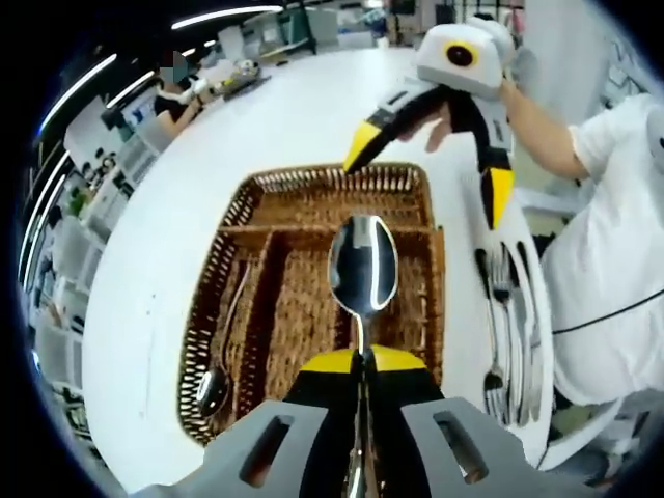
- the wicker tray at (239, 208) distance from lens (millimetres): 270
- depth at the surface at (380, 257) (millimetres): 136
- the surface at (477, 386) depth from viewpoint (millimetres): 162
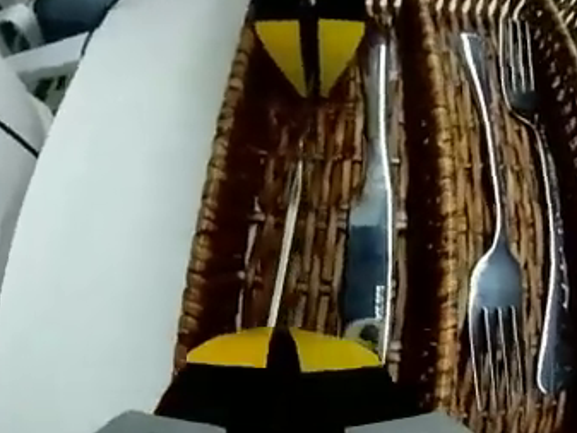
- the brown wicker tray at (221, 136) distance from lens (millimetres): 134
- depth at the white table at (93, 221) (millimetres): 188
- the surface at (0, 189) depth from viewpoint (millimetres): 268
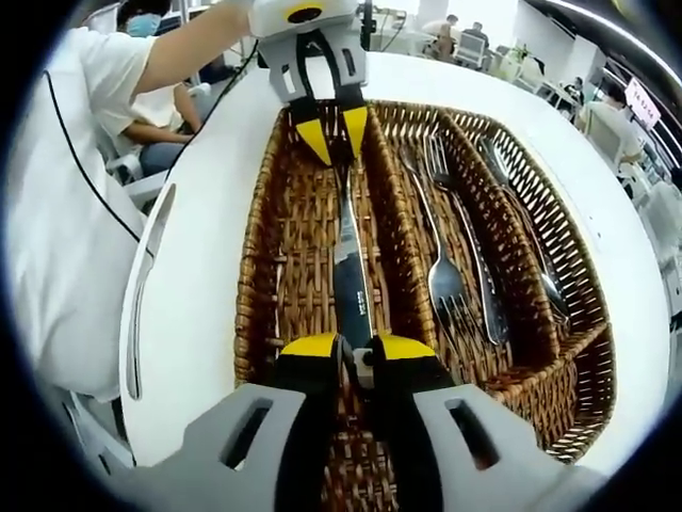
- the surface at (320, 63) distance from lens (millimetres): 428
- depth at the round white table at (204, 266) (millimetres): 151
- the surface at (524, 237) depth from viewpoint (millimetres): 118
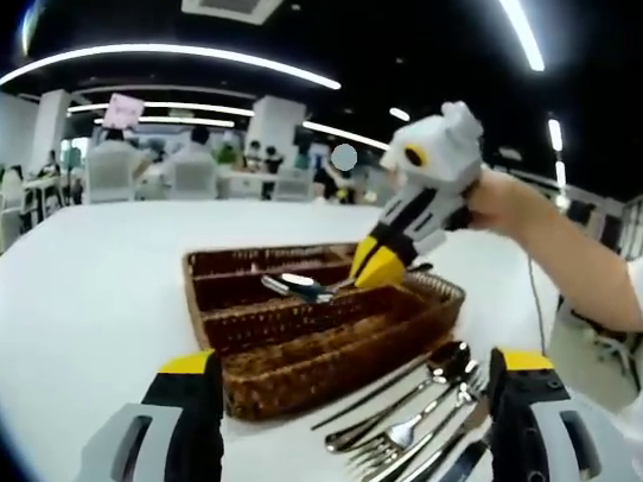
- the wicker tray at (309, 335) distance from lens (millimetres): 264
- depth at the loose cutlery at (417, 418) (millimetres): 164
- the spoon at (297, 287) depth from viewpoint (millimetres): 211
